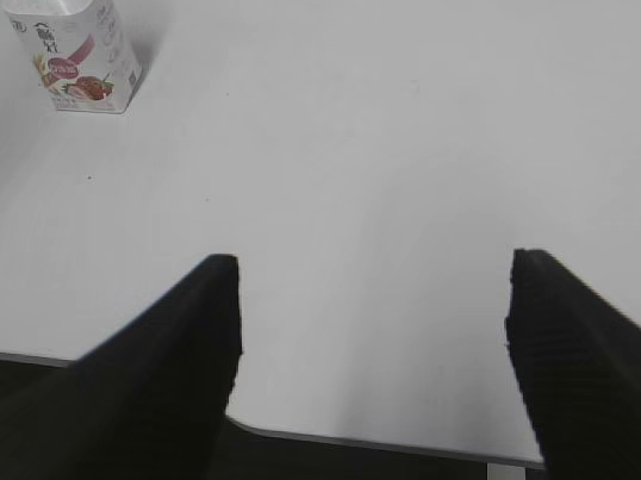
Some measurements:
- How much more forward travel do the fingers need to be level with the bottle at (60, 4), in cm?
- Something like 29.5 centimeters.
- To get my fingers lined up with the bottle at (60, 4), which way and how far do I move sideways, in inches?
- About 7.8 inches left.
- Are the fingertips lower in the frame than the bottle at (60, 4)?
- Yes.
